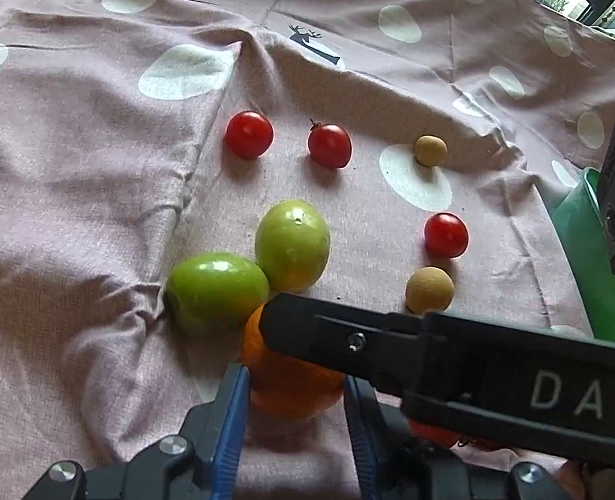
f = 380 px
Point (55, 179) or point (109, 391): which one is farther away from the camera?
Answer: For point (55, 179) versus point (109, 391), the deeper object is point (55, 179).
Point (305, 271) or point (483, 211): which one is farther away from the camera?
Answer: For point (305, 271) versus point (483, 211), the deeper object is point (483, 211).
Point (325, 235) or point (412, 473): which one is farther away from the camera?
Answer: For point (325, 235) versus point (412, 473), the deeper object is point (325, 235).
So how far away from us is point (311, 432) in this picture?
Answer: From the viewpoint of this photo, point (311, 432) is 5.5 inches away.
I'm wondering how far point (55, 179) is from point (311, 432).
Answer: The distance of point (311, 432) from point (55, 179) is about 6.9 inches.
